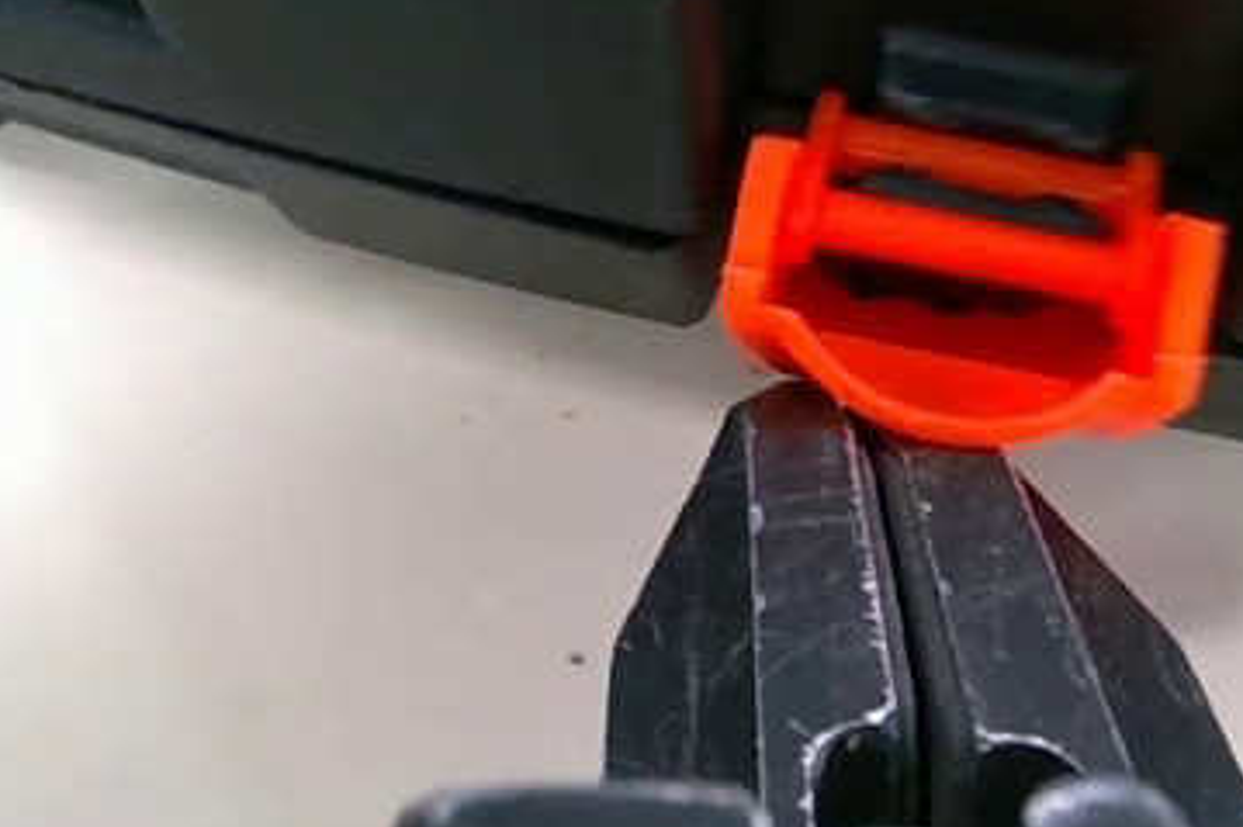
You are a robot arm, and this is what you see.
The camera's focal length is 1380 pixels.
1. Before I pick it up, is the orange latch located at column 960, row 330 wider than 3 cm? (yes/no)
No
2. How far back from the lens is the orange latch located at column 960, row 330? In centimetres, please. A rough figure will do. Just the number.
9
